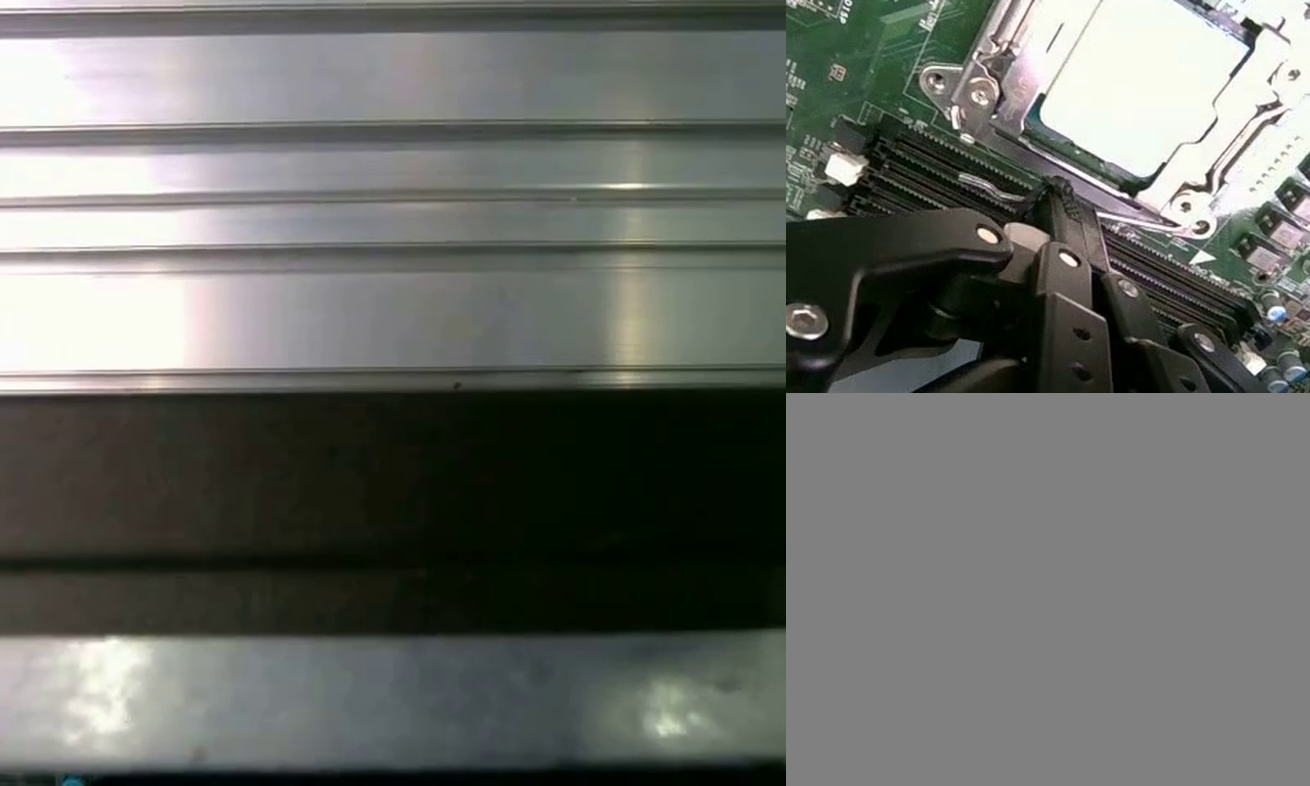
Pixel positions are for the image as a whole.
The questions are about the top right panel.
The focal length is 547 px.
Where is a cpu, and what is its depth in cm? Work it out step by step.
Pixel: (1148, 76)
Edges: (1099, 157), (1186, 10)
Size in the image = √((1186 - 1099)² + (157 - 10)²) = 171 px
Real size ≈ 4.4 cm
Depth = focal length · real size / size in the image = 547 · 4.4 / 171 = 14.1 cm
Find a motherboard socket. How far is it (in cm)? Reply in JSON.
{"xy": [998, 62], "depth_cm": 14.9}
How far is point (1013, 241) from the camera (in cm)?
13.0
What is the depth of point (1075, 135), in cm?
15.4
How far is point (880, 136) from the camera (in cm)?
15.1
